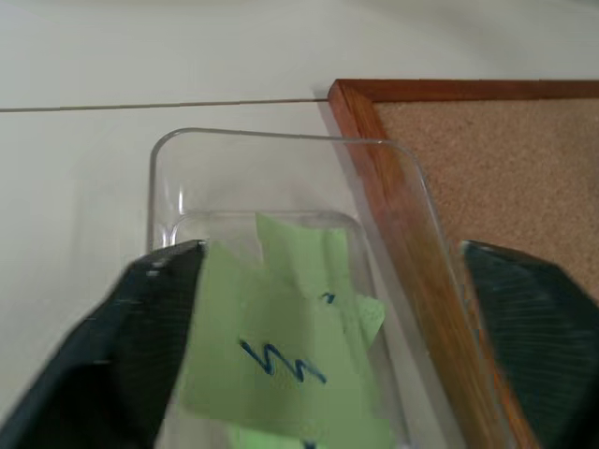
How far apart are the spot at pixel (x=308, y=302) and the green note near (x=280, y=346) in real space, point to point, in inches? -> About 0.8 inches.
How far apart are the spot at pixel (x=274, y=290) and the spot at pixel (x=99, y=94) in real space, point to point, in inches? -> About 5.4 inches.
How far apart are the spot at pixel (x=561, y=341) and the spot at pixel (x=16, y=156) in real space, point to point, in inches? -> About 8.1 inches.
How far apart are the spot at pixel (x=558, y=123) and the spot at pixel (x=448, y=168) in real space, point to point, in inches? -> About 4.5 inches.
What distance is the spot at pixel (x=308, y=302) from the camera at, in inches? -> About 6.0 inches.
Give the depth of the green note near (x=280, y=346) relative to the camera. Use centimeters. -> About 14.1 centimeters.
